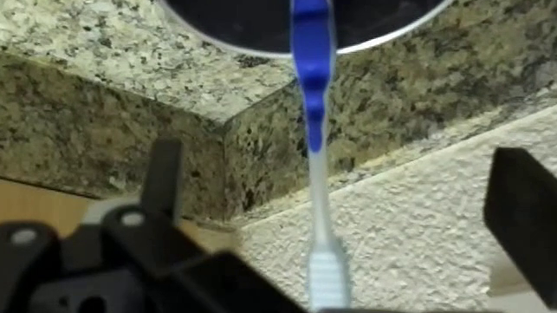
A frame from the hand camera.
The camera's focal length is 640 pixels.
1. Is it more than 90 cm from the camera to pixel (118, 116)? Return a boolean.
False
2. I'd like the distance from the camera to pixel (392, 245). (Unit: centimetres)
~35.2 cm.
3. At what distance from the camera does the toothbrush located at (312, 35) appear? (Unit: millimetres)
~169 mm.
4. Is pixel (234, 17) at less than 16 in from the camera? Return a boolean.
True
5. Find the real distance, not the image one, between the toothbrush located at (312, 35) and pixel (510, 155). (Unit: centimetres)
~5.7 cm.
